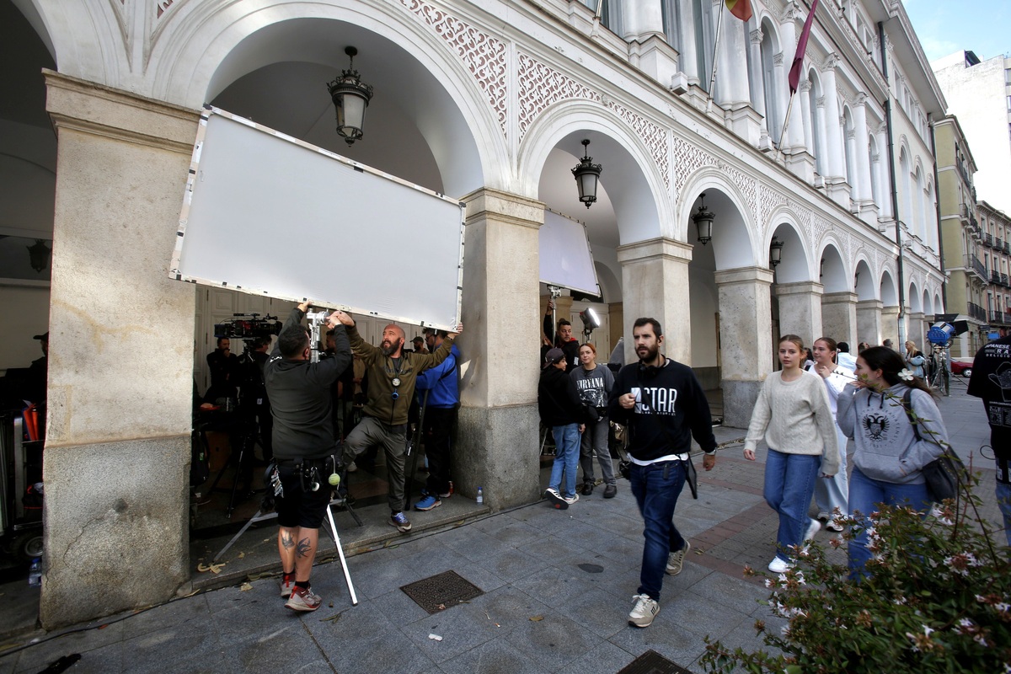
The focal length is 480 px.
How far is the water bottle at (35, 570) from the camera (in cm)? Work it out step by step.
Opposite edges: (36, 558), (34, 587)
True size ≈ 18.8 cm
Apparent size = √((36 − 34)² + (587 − 558)²) = 29 px
Depth = focal length × true size / apparent size = 480 × 18.8 / 29 = 311.2 cm
